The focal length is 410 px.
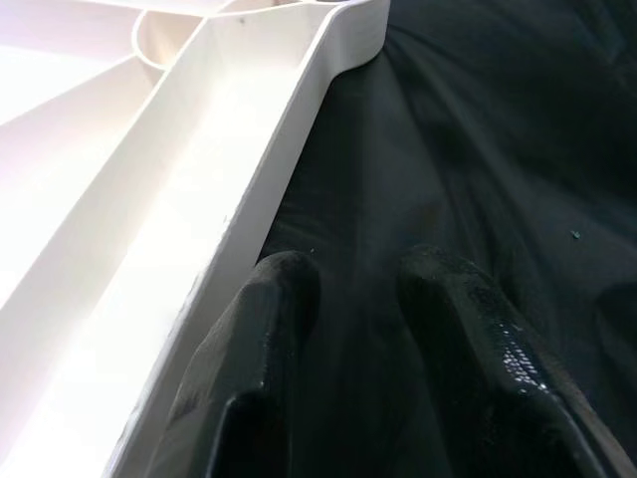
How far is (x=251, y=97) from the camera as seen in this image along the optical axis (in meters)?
0.179

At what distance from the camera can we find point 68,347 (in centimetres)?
12.4

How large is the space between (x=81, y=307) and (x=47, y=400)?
28 millimetres

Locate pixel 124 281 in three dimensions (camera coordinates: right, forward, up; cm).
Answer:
(-6.7, 13.8, -1.5)

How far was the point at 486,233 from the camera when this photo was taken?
142 millimetres

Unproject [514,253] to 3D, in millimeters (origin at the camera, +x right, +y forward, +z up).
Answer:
(65, 137, -5)

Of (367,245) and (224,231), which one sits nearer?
(224,231)

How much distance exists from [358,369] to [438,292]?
49 mm

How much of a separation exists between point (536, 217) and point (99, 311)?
0.154 metres

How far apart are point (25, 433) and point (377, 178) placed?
0.450 feet

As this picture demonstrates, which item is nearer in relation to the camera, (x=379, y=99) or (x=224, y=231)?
(x=224, y=231)

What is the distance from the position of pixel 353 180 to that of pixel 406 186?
0.066 feet

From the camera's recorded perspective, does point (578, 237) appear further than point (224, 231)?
Yes

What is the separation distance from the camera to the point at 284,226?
0.145m

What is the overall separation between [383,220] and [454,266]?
0.229 feet

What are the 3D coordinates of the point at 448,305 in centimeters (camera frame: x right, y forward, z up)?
(2.2, 7.0, -1.2)

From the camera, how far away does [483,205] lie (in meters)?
0.149

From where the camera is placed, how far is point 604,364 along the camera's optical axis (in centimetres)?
11.4

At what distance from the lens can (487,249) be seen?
5.45 inches

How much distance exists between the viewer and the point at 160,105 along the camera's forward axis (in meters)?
0.153

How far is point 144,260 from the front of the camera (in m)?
0.142
